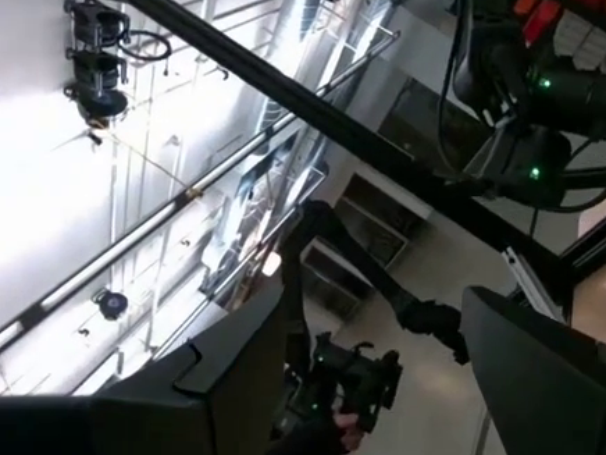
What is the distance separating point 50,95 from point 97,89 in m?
0.264

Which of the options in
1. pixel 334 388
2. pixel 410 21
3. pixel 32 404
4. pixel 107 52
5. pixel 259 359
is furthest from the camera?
pixel 410 21

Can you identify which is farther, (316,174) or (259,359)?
(316,174)

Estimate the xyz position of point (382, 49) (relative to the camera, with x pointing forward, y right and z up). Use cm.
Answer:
(491.9, 89.0, 197.0)

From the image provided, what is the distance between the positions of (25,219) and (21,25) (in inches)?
50.25

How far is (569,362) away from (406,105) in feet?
17.039

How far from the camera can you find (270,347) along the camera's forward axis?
86 millimetres

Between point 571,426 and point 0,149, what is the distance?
3215 mm

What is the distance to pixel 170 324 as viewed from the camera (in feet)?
17.291

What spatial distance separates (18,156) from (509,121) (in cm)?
309.5

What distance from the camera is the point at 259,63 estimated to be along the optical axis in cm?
68.4

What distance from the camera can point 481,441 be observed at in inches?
87.28

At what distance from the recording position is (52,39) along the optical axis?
259.3 cm

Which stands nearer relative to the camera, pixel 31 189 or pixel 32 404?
pixel 32 404

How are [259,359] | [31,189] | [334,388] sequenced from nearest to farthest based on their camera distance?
1. [259,359]
2. [334,388]
3. [31,189]

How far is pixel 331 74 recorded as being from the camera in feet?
16.108

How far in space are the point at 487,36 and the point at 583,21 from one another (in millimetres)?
2290

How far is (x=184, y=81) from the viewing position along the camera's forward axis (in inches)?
142.75

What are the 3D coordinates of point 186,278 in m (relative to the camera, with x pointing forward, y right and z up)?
(5.353, -1.349, -0.603)

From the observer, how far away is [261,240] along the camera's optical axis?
5.367 metres

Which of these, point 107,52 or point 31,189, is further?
point 31,189

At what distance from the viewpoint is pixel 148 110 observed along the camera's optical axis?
11.320ft

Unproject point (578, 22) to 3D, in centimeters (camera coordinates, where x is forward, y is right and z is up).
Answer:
(214.8, 138.1, 102.3)
